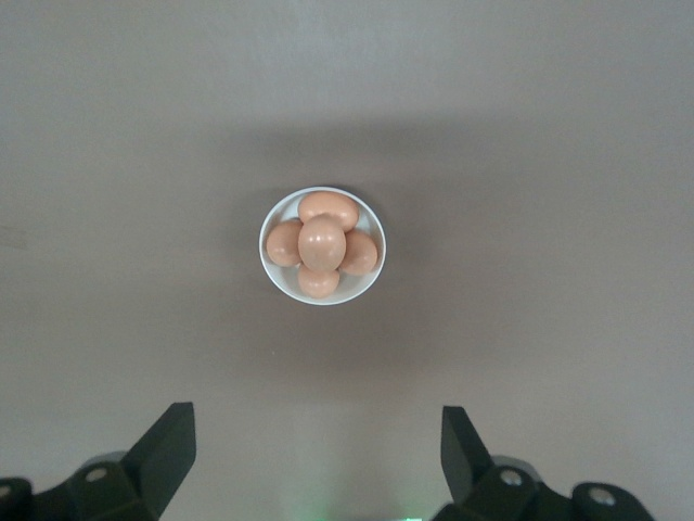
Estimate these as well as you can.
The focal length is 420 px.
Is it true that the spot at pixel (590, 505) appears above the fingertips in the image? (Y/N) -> N.
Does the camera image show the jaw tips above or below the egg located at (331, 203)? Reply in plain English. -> The jaw tips appear below the egg located at (331, 203) in the camera image.
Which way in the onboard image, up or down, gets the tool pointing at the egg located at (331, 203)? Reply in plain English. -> As shown by the wrist cam, the gripper reaches the egg located at (331, 203) in aim by moving up.
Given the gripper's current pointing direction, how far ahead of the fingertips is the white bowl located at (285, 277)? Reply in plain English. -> Projected onto the approach axis, the distance from the fingertips to the white bowl located at (285, 277) comes to 25.8 centimeters.
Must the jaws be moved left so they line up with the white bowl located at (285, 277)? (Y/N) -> Y
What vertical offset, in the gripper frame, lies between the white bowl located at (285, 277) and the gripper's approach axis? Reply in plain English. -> In the wrist view, the vertical jog that puts the tool tip in line with the white bowl located at (285, 277) is 1.5 centimeters up.
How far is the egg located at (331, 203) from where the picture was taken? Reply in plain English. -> The range from the camera to the egg located at (331, 203) is 38.4 centimeters.
